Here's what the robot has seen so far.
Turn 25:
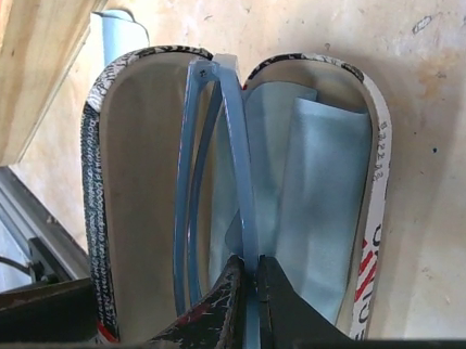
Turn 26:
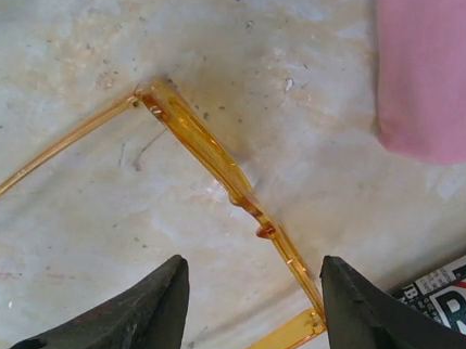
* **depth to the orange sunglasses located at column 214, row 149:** 19.0 cm
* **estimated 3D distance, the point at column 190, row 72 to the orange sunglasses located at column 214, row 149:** 3.4 cm
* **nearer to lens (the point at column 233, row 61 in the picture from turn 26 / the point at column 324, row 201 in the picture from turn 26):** the point at column 233, row 61 in the picture from turn 26
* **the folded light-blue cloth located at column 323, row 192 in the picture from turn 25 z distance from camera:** 13.7 cm
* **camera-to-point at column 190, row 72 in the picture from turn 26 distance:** 18.7 cm
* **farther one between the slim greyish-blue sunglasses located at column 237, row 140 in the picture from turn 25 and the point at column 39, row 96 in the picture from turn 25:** the point at column 39, row 96 in the picture from turn 25
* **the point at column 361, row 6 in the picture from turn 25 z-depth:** 13.7 cm
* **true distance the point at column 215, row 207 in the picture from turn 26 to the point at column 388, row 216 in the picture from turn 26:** 9.3 cm
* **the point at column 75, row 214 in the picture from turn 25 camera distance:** 39.8 cm
